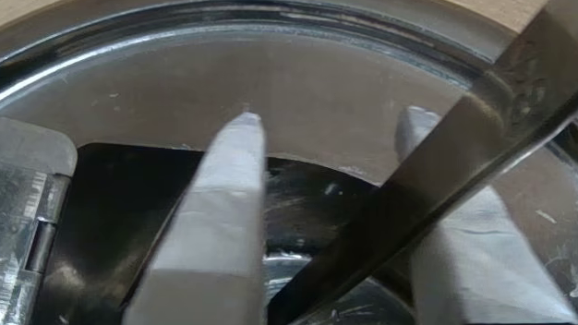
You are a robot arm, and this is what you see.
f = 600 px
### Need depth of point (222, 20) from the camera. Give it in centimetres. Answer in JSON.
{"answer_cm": 17.5}

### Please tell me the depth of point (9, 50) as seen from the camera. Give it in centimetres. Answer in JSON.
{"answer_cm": 16.9}

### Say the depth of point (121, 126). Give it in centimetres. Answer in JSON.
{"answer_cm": 16.8}

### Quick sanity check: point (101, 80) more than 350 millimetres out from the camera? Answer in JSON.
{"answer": false}

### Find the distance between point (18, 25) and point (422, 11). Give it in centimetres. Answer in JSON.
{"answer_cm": 11.7}

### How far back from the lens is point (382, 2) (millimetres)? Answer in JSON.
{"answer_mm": 171}

